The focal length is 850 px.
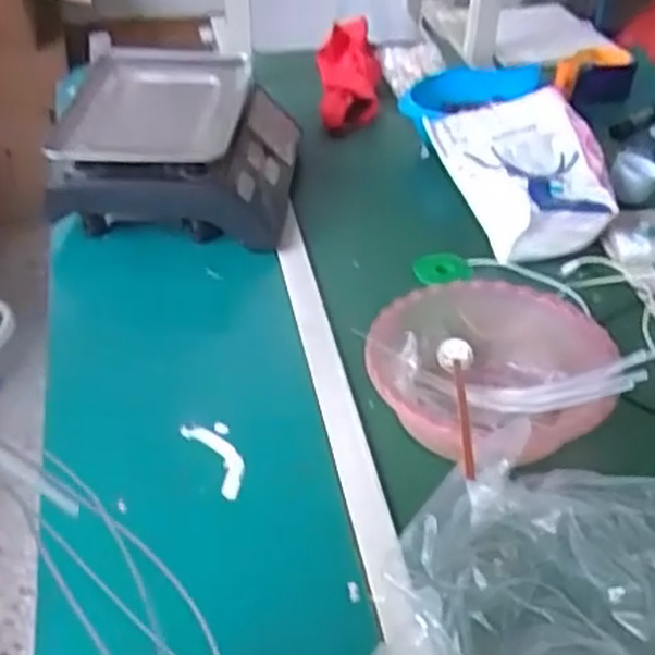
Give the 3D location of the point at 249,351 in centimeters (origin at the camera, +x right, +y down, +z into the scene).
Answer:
(-11.0, 3.9, 120.4)

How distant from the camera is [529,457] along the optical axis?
2.820 feet

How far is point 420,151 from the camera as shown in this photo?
1.473m

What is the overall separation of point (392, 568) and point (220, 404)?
56.2 centimetres

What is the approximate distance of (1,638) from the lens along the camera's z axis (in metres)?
1.592

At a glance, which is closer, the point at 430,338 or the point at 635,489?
the point at 635,489

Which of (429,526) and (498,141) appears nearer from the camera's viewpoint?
(429,526)

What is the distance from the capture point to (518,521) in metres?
0.801

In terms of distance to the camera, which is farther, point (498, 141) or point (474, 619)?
point (498, 141)

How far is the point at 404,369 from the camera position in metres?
0.927

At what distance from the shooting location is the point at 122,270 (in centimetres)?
127.1

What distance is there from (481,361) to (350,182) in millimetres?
524

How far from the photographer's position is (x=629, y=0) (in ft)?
8.594

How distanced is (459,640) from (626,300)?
61.5 centimetres

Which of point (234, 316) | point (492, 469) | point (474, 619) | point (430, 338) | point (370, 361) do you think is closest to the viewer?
point (474, 619)

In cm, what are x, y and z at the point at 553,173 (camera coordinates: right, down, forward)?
(30.6, -19.9, 123.5)

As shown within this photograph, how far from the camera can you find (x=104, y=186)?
120.0cm

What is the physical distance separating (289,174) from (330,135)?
205mm

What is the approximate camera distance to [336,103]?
5.157 feet

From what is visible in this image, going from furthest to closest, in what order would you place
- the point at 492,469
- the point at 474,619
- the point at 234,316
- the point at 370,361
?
the point at 234,316
the point at 370,361
the point at 492,469
the point at 474,619

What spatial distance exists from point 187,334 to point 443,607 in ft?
2.199

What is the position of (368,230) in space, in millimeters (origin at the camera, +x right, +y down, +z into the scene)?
(61, -140, 1363)

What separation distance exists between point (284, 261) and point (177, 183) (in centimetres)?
17.5
